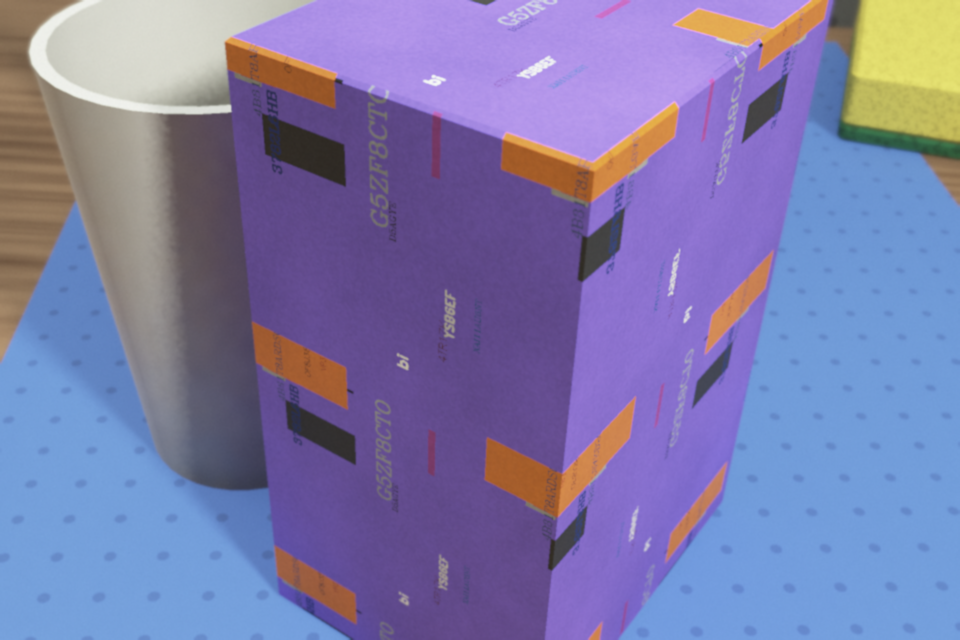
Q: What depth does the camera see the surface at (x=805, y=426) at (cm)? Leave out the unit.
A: 31.2
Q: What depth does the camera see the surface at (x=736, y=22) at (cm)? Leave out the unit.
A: 19.4
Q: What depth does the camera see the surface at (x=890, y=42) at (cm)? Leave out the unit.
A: 45.6
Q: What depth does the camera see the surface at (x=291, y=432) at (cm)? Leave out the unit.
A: 22.4
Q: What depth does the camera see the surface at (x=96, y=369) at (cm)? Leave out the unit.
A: 32.1
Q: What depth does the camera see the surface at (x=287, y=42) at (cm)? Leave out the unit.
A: 18.1
